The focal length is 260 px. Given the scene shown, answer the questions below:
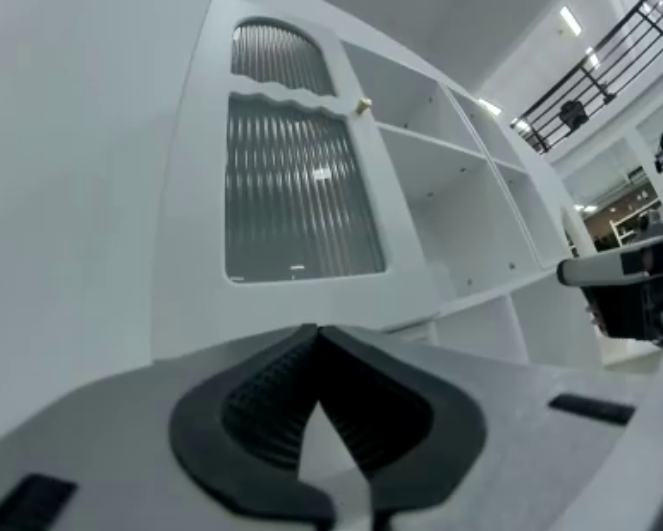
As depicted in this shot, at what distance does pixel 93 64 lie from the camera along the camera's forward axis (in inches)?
15.93

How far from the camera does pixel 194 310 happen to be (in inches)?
7.72

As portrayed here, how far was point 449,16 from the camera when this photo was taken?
3082 mm

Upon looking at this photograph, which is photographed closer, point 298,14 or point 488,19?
point 298,14

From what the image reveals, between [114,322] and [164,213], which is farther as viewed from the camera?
[114,322]

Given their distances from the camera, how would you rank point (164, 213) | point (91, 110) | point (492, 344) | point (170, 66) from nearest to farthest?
point (164, 213) → point (91, 110) → point (170, 66) → point (492, 344)

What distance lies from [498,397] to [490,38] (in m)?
6.04

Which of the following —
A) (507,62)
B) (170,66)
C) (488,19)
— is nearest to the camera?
(170,66)

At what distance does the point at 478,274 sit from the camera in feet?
2.14

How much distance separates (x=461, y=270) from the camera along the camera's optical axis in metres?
0.70

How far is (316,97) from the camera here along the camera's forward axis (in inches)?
13.32

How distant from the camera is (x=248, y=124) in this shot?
0.28m

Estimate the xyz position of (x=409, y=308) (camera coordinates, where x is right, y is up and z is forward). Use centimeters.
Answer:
(8.7, -5.0, 29.2)

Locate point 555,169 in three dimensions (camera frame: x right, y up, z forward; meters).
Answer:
(3.744, 1.368, 3.344)

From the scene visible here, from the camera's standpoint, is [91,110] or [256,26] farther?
[91,110]

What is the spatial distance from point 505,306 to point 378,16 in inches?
200.17

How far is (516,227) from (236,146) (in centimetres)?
61.9

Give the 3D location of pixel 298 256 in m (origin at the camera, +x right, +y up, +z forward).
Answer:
(-0.033, 0.008, 0.258)

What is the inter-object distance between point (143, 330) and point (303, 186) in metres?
0.35

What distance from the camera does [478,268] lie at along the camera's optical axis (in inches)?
25.67

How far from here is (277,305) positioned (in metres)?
0.23

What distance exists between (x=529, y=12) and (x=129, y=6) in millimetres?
5943

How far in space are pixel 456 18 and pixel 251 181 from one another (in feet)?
18.52
